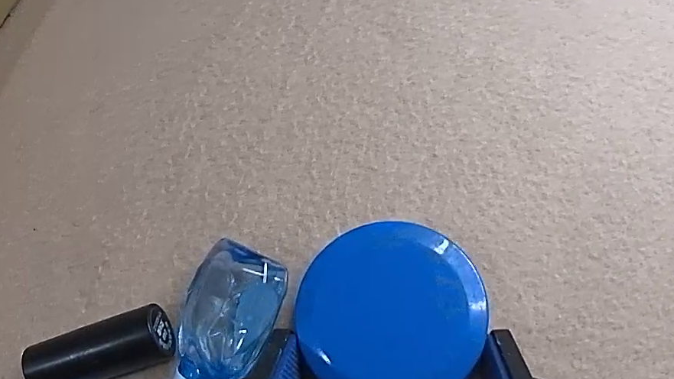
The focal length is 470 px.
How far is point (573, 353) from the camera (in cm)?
12.7
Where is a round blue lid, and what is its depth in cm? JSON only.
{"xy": [393, 305], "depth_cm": 11.5}
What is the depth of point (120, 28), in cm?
16.9
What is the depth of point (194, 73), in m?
0.16
